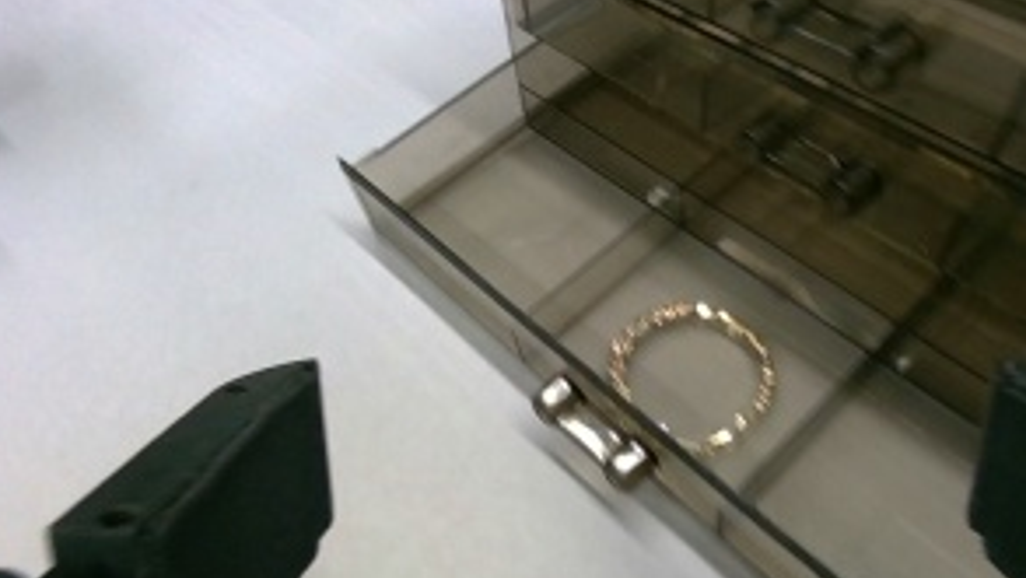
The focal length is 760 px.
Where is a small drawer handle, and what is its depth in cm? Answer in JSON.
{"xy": [562, 408], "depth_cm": 18.7}
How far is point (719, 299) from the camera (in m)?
0.22
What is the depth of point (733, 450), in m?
0.19
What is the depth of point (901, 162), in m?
0.16
